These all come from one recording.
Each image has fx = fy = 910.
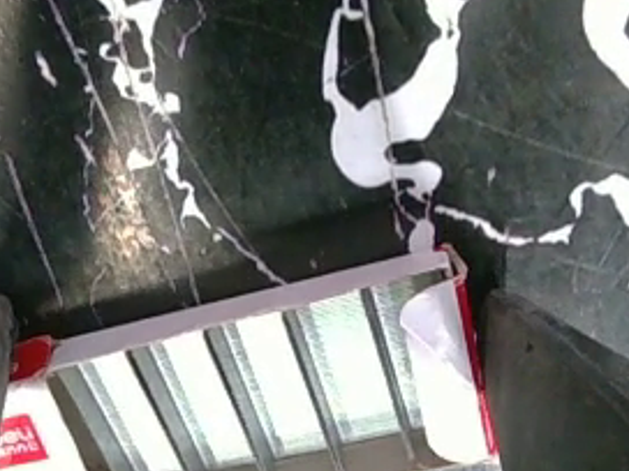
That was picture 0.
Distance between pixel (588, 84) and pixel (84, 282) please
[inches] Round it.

~3 in

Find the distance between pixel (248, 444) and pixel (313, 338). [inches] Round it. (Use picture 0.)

~1 in

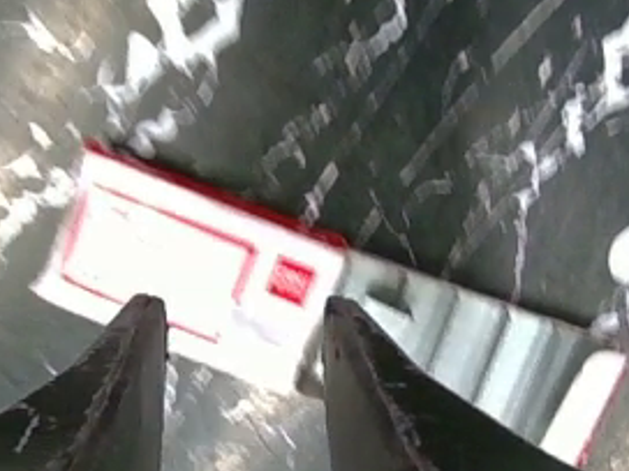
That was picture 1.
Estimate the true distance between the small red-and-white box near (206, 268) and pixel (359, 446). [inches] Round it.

~5 in

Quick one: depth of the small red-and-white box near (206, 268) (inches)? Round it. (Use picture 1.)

~9 in

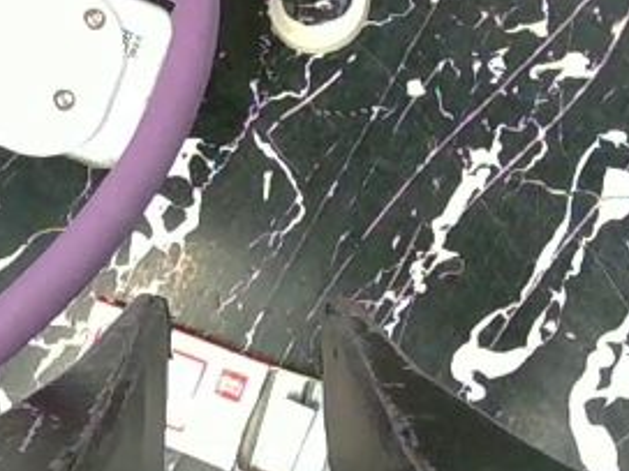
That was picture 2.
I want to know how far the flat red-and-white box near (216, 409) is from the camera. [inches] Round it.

~12 in

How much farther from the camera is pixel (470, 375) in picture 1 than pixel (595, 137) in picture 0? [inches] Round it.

3 in

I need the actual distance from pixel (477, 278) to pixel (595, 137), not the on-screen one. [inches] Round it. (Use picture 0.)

~1 in

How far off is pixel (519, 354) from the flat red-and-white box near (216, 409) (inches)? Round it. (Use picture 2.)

~4 in

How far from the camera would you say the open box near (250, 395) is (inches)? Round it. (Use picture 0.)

~6 in

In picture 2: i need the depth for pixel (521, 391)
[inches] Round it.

~12 in

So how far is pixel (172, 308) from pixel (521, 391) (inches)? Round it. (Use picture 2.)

~5 in

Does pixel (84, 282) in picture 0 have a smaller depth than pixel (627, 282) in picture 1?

yep

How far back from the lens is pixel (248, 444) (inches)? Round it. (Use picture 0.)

~7 in

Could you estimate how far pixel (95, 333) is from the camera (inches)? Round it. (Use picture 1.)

~9 in

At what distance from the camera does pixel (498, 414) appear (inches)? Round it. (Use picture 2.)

~12 in

